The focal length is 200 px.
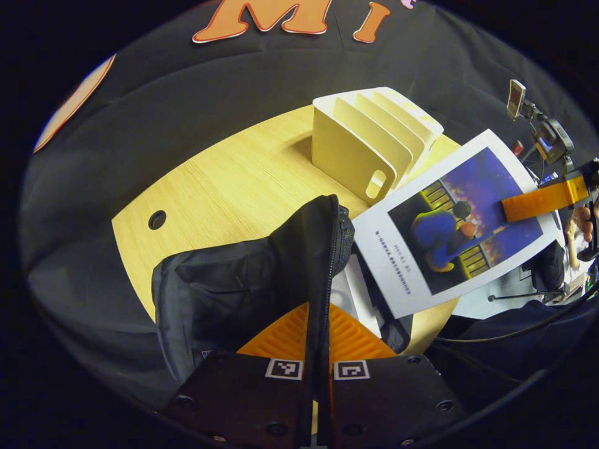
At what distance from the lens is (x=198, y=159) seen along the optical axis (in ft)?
1.599

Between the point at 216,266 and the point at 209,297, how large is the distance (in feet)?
0.200

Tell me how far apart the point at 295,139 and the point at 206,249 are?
42.1cm

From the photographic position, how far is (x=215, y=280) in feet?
0.969

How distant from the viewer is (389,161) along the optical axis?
0.388 meters

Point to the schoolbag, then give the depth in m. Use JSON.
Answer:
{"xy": [231, 293], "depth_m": 0.292}

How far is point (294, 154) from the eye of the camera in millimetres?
498

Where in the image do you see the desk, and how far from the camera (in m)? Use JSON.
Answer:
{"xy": [231, 186], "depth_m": 0.438}

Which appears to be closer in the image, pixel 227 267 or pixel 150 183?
pixel 227 267

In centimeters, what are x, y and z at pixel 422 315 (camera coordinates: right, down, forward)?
(23.4, 20.1, 29.4)

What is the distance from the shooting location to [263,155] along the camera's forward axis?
0.494m

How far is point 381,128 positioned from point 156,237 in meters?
0.554

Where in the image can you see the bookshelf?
[370, 141]

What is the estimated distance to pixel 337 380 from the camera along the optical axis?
5.2 cm

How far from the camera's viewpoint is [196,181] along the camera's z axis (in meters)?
0.449

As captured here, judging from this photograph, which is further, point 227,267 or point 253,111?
point 253,111

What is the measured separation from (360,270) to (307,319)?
21.2cm

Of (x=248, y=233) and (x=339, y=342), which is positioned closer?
(x=339, y=342)

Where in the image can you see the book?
(454, 224)

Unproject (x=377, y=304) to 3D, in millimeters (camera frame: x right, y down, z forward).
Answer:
(121, 142, 274)

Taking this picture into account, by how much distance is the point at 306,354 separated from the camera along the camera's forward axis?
76 mm
